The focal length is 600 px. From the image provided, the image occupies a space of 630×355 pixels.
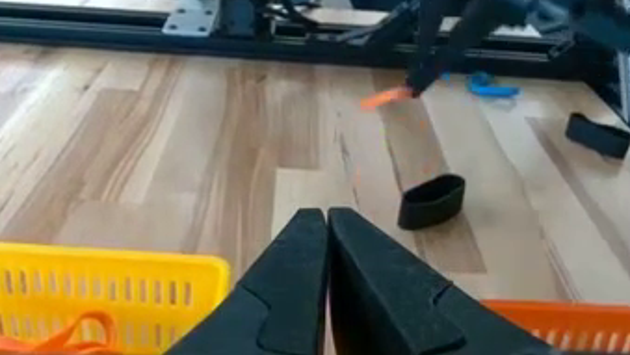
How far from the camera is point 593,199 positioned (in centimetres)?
45.4

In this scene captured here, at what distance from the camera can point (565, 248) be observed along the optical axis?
402 mm

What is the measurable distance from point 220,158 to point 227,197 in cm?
5.1

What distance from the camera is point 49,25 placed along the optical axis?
1.990ft

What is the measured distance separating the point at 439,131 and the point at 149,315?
319 mm

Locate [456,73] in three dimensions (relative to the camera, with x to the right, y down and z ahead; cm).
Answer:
(14.5, -10.8, 62.6)

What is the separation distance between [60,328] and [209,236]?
0.12 meters

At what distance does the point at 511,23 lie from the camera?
33.5 centimetres

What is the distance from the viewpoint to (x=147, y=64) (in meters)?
0.58

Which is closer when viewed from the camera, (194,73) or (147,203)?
(147,203)

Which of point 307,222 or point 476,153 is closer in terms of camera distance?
point 307,222

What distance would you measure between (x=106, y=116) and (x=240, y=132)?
0.375 feet

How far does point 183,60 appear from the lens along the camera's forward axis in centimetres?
60.0

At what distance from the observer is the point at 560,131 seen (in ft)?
1.78

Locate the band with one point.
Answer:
(383,97)

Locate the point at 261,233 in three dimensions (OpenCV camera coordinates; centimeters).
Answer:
(-3.5, 3.5, 38.6)

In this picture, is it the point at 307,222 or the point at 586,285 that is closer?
the point at 307,222

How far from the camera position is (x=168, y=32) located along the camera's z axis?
605 mm
